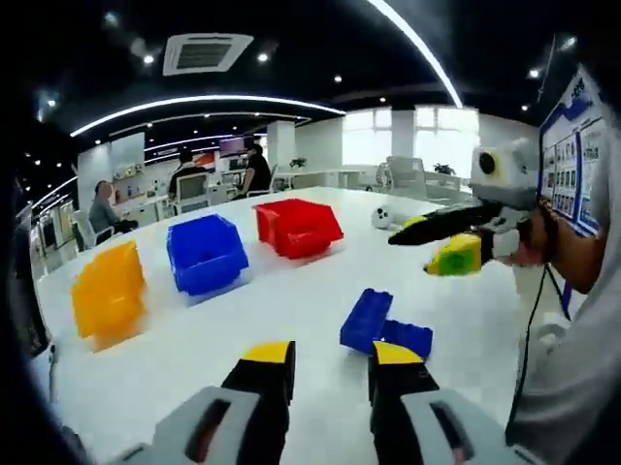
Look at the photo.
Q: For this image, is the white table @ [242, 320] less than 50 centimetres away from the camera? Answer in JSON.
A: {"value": true}
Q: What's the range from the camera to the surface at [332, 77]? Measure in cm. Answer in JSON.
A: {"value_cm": 287.8}
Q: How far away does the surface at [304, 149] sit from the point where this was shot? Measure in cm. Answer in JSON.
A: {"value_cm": 590.4}
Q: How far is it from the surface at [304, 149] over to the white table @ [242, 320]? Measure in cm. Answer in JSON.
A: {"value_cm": 658.0}
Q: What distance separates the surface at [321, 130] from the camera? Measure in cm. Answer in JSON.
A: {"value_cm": 534.5}
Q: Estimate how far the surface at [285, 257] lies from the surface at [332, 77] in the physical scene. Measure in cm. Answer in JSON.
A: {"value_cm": 415.4}
